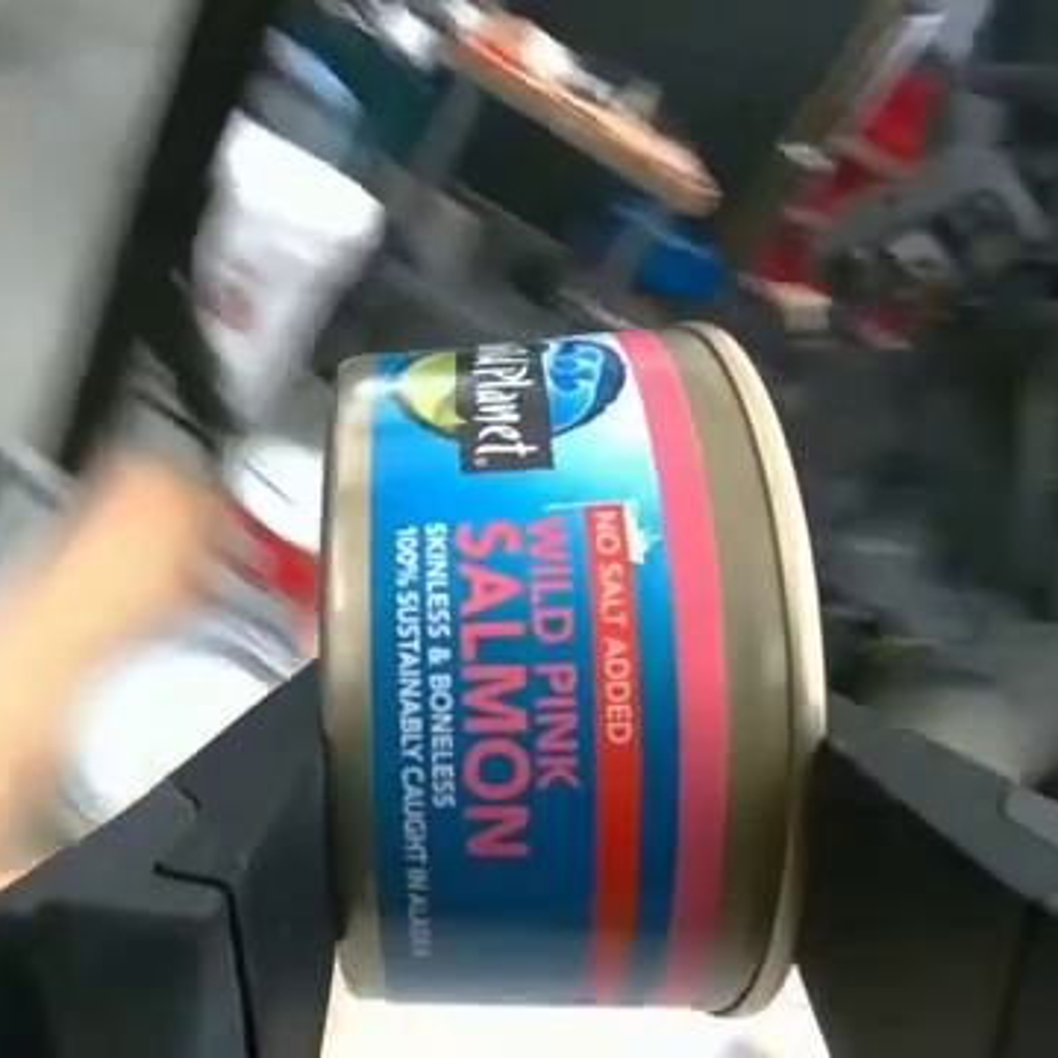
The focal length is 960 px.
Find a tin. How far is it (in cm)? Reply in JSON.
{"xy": [577, 695], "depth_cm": 8.3}
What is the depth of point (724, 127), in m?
4.00
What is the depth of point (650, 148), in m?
2.51
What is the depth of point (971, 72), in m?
0.32
